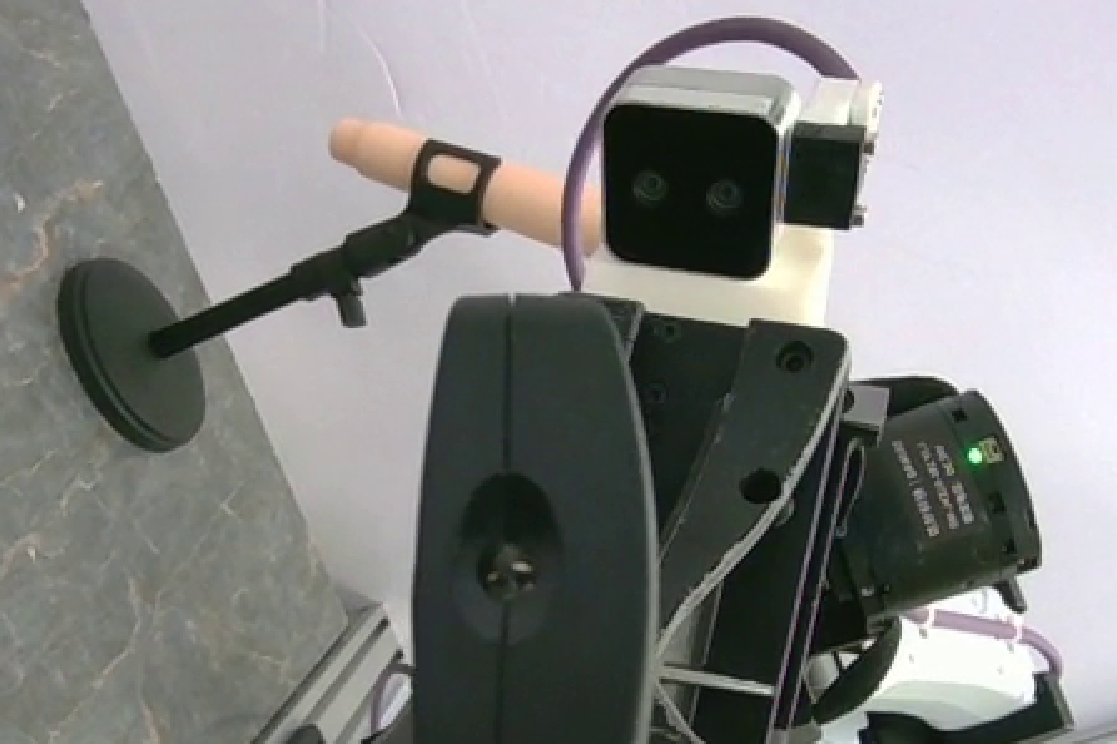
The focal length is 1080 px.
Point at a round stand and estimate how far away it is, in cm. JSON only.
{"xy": [113, 309], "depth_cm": 59.8}
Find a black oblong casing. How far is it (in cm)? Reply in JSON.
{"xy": [534, 662], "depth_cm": 7.2}
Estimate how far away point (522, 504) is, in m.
0.074
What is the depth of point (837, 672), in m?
0.396
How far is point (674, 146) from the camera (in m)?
0.247
